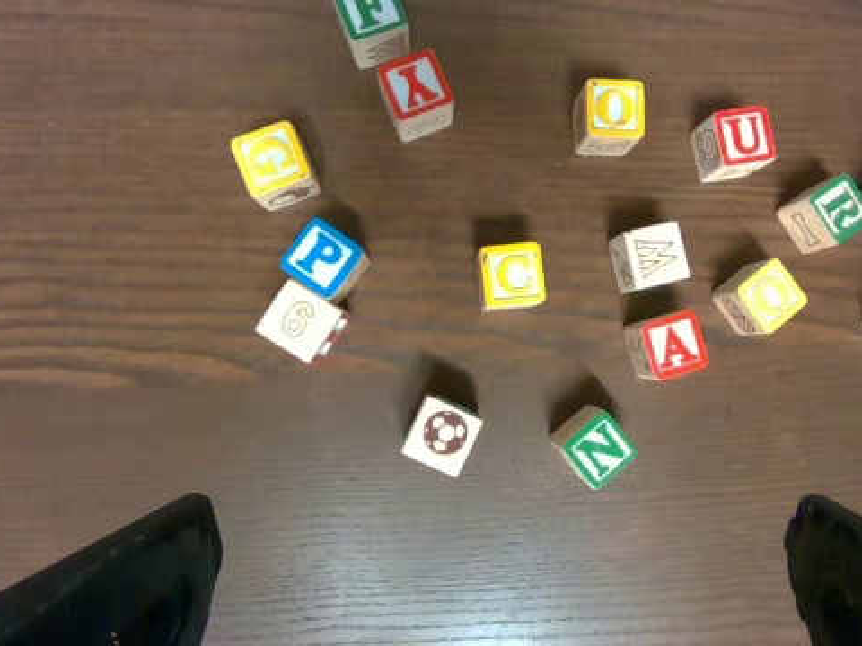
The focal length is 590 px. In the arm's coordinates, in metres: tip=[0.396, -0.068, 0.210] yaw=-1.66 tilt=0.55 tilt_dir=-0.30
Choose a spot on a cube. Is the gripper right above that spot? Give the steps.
Cube: at (268, 151)
Where the gripper would land: (446, 424)
Gap right in the picture ≈ -0.087 m
Gap up in the picture ≈ 0.129 m
Picture right, in the arm's axes = (cos(yaw), sin(yaw)) = (cos(-1.66), sin(-1.66)) = (-0.089, -0.996)
Picture up, in the arm's axes = (-sin(yaw), cos(yaw)) = (0.996, -0.089)
Move = gap right * picture right + gap up * picture up = -0.087 * (-0.089, -0.996) + 0.129 * (0.996, -0.089) = (0.136, 0.075) m
Goal = tip + move = (0.396, -0.068) + (0.136, 0.075) = (0.532, 0.007) m
Distance to move = sqrt(0.136^2 + 0.075^2) = 0.155 m
Lined up (within 0.02 m)? 0.155 >= 0.02, so no
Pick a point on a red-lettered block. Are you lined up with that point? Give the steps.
Red-lettered block: at (412, 79)
Where the gripper would land: (446, 424)
Gap right in the picture ≈ -0.019 m
Gap up in the picture ≈ 0.168 m
Picture right, in the arm's axes = (cos(yaw), sin(yaw)) = (cos(-1.66), sin(-1.66)) = (-0.089, -0.996)
Picture up, in the arm's axes = (-sin(yaw), cos(yaw)) = (0.996, -0.089)
Move = gap right * picture right + gap up * picture up = -0.019 * (-0.089, -0.996) + 0.168 * (0.996, -0.089) = (0.169, 0.004) m
Goal = tip + move = (0.396, -0.068) + (0.169, 0.004) = (0.565, -0.064) m
Distance to move = sqrt(0.169^2 + 0.004^2) = 0.169 m
Lined up (within 0.02 m)? 0.169 >= 0.02, so no
